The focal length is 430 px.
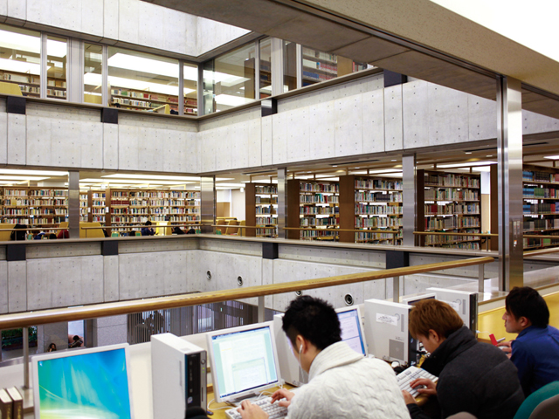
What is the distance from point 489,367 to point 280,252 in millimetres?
7276

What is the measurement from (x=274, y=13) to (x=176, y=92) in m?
9.33

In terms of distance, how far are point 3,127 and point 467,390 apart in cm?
968

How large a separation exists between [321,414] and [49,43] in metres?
10.7

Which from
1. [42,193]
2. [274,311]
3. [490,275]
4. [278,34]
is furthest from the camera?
[42,193]

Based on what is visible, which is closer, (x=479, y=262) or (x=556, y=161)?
(x=479, y=262)

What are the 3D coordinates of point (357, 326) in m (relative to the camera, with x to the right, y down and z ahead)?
(0.48, 0.72, 2.65)

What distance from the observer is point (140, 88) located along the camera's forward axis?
10.8m

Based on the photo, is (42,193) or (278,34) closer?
(278,34)

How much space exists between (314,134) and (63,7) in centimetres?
624

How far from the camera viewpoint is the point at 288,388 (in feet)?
7.62

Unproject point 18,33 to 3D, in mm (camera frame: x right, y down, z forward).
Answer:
(-5607, -3785, 9352)

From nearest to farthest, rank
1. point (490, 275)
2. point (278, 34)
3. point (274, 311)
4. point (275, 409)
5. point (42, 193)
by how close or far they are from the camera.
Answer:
point (275, 409)
point (278, 34)
point (490, 275)
point (274, 311)
point (42, 193)

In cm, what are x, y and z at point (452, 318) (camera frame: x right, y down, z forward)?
(83, 52, 208)

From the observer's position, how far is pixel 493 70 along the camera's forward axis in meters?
4.02

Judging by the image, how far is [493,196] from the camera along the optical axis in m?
7.76

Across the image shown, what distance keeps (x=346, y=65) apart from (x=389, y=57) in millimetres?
4796

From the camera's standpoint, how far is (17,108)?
8945mm

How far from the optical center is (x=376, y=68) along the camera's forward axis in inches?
289

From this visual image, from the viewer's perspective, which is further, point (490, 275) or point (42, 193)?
point (42, 193)

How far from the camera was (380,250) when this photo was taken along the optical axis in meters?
7.31

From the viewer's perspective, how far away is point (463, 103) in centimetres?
631

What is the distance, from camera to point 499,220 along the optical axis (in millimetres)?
4539
